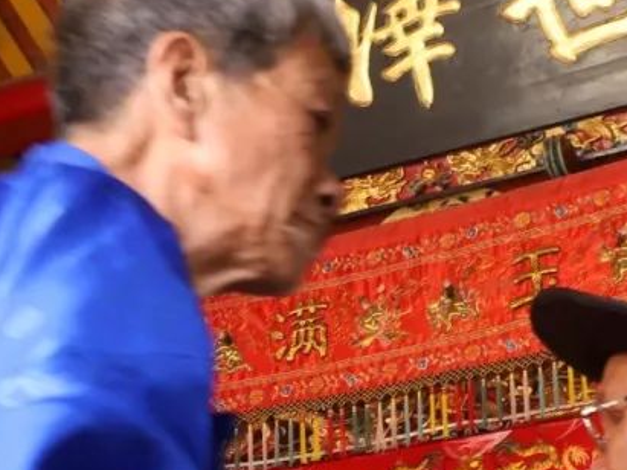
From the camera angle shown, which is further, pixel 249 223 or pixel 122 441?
pixel 249 223

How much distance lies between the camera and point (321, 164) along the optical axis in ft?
3.24

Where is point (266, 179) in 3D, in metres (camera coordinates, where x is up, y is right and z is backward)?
(0.03, -0.03, -0.93)

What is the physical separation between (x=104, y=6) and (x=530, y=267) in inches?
101

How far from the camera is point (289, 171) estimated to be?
3.12 ft

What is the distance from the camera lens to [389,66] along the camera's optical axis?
11.7ft

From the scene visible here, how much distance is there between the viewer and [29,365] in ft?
2.32

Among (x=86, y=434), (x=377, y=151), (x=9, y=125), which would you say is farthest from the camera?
(x=9, y=125)

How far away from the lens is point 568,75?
340 centimetres

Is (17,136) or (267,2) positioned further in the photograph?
(17,136)

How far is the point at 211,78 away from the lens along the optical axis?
0.94m

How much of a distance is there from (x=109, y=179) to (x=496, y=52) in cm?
271

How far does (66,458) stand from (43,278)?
10 cm

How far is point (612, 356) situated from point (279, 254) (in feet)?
2.97

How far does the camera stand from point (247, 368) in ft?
12.5

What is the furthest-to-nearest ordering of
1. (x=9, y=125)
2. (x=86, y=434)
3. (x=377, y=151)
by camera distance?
(x=9, y=125)
(x=377, y=151)
(x=86, y=434)

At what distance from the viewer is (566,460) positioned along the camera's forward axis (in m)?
3.51

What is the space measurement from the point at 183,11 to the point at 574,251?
255cm

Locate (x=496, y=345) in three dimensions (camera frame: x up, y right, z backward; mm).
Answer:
(-242, 400, -3439)

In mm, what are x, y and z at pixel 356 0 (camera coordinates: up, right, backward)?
(533, 98, -3610)

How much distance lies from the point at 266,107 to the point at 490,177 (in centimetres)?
259

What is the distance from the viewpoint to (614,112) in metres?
3.37

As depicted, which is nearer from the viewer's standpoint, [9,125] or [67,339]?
[67,339]
